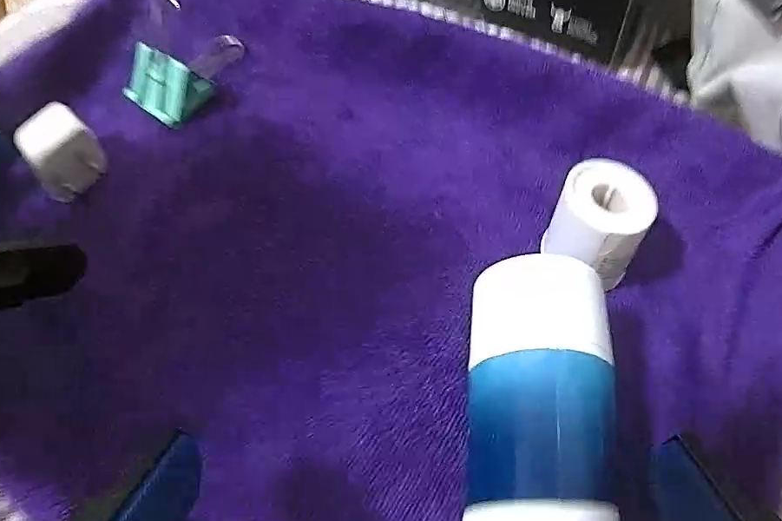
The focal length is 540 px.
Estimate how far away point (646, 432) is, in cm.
14.0
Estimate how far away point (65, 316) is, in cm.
15.1
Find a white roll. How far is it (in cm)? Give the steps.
Pixel: (607, 206)
Endpoints: (559, 196), (640, 241)
Apparent size = √((640 − 559)² + (241 − 196)²) = 93 px
True size ≈ 2.6 cm
Depth = focal length × true size ÷ apparent size = 540 × 2.6 ÷ 93 = 15.1 cm
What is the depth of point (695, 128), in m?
0.167
